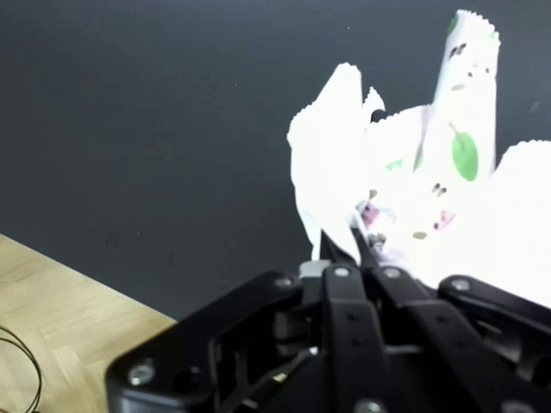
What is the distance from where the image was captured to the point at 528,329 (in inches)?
4.11

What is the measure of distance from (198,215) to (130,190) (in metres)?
0.078

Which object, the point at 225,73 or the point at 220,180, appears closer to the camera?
the point at 225,73

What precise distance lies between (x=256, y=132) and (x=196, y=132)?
2.36 inches

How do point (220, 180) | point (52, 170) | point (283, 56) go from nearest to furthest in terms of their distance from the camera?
point (283, 56), point (220, 180), point (52, 170)

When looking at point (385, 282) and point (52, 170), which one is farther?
point (52, 170)

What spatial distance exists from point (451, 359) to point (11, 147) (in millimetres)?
500

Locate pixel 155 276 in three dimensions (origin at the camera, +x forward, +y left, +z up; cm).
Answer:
(45.5, 13.0, -7.6)

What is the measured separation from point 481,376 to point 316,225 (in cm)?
10.7

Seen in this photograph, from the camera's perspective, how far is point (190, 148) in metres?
0.416

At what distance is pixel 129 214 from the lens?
445mm

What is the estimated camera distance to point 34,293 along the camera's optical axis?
1430mm

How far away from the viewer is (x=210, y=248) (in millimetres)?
436

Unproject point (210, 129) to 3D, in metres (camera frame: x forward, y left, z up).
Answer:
(0.407, 0.063, 0.075)

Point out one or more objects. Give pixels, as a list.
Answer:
- white cloth (437, 177)

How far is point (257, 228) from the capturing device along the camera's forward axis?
1.383 feet

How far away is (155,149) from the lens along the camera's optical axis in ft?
1.387

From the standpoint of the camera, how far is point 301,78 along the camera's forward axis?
38.0 centimetres
